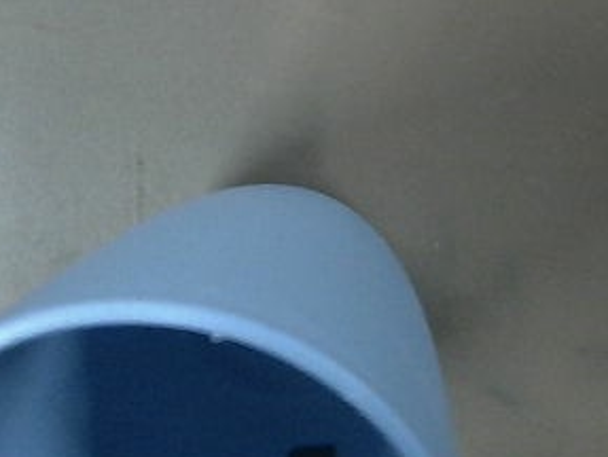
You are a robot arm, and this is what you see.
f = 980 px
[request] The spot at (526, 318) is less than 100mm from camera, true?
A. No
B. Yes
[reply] A.
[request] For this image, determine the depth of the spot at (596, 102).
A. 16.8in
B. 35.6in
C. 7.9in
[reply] C.
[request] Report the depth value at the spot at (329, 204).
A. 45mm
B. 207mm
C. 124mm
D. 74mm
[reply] B.
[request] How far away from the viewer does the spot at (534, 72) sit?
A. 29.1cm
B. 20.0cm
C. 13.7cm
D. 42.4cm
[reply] B.
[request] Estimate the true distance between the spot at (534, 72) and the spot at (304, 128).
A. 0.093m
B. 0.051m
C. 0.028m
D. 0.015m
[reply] B.
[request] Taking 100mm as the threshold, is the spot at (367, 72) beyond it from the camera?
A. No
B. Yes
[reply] B.
